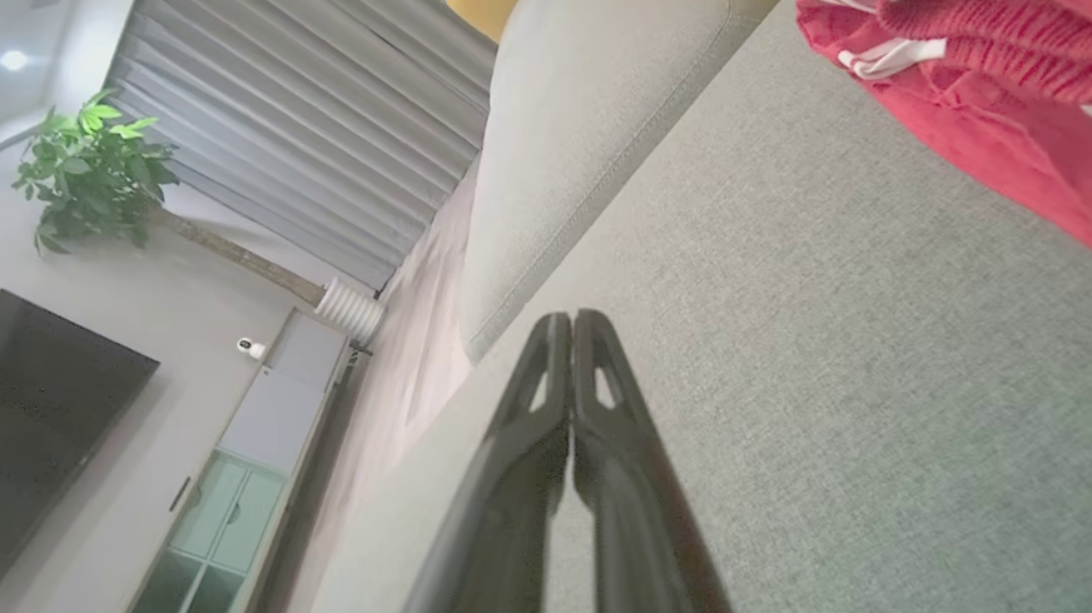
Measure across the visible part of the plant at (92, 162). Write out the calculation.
Physical size ≈ 71.8 cm
Edges: (88, 101), (98, 236)
Apparent size = √((98 - 88)² + (236 - 101)²) = 135 px
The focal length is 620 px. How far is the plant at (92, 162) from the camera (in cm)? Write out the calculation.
Distance = focal length · physical size / apparent size = 620 · 71.8 / 135 = 329.7 cm
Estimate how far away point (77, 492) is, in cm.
232.5
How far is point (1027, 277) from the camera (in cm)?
17.4
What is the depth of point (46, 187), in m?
3.046
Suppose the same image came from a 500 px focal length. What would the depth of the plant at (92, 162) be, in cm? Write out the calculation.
Distance = focal length · physical size / apparent size = 500 · 71.8 / 135 = 265.9 cm
